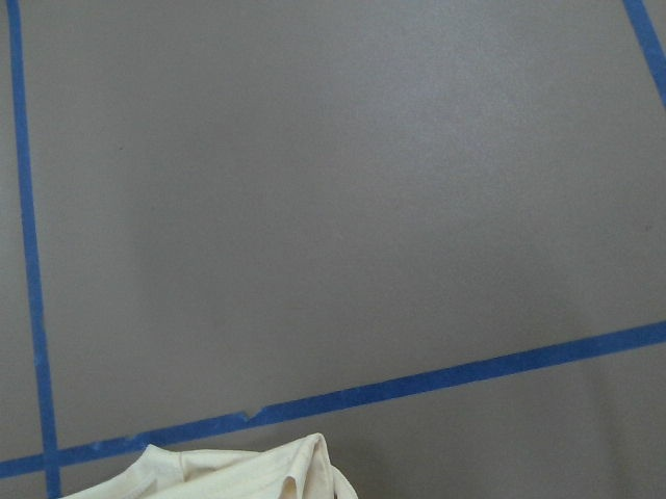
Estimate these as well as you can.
Tell me if the spot at pixel (88, 320) is nearer to the camera than 10 centimetres.
=> no
How far does the spot at pixel (120, 58) lie from the point of view of this shot?
=> 33.5 centimetres
Along the viewing direction, how far away is the spot at pixel (210, 384)?
=> 27.9 centimetres
How much is the distance from the spot at pixel (120, 58) to the spot at pixel (555, 133)?
=> 28.9 centimetres
The spot at pixel (214, 260): less than 20 centimetres from camera?
=> no
What's the depth of the spot at pixel (350, 267) in this frame?
=> 27.6 centimetres
Estimate how far the spot at pixel (210, 384) lies from the spot at pixel (350, 267) in the physical scene.
=> 10.6 centimetres
